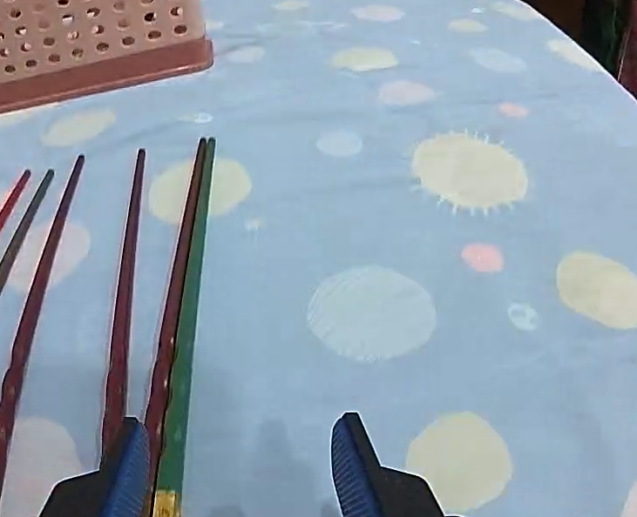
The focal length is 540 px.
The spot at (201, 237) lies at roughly 0.237 m from the camera.
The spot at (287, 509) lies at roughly 0.151 m from the camera.
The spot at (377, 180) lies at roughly 0.265 m from the camera.
